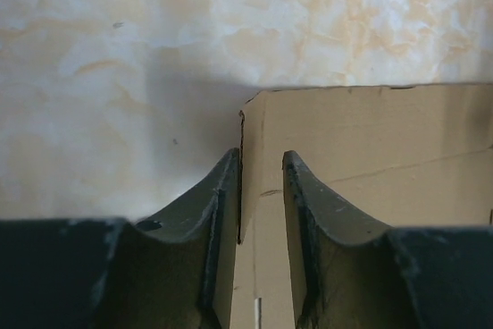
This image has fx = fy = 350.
To center on the cardboard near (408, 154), the arm must translate right.
The cardboard lies ahead of the gripper tips, along the gripper axis, by 63 mm.
